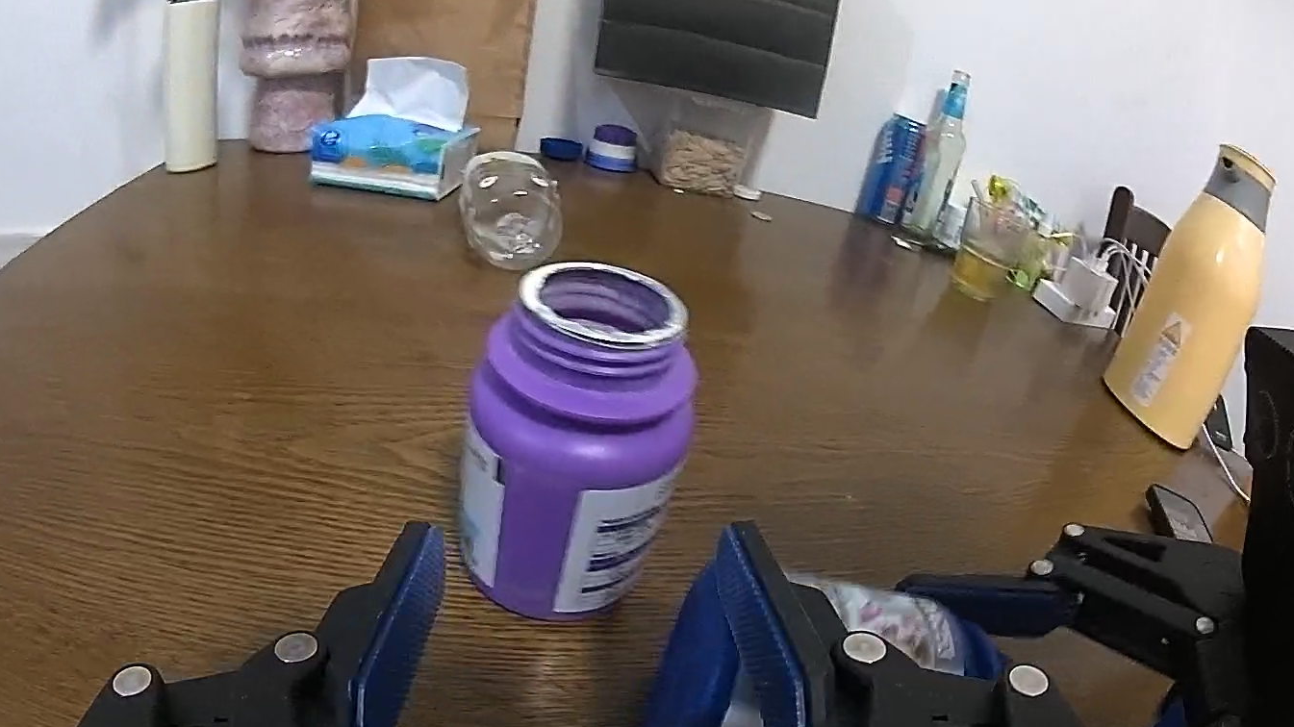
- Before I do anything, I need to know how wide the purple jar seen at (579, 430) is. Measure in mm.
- 56 millimetres.
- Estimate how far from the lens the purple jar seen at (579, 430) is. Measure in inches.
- 5.5 inches.
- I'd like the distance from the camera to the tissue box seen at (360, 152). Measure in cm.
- 46.8 centimetres.
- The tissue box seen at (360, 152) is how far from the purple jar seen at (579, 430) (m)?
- 0.433 metres.
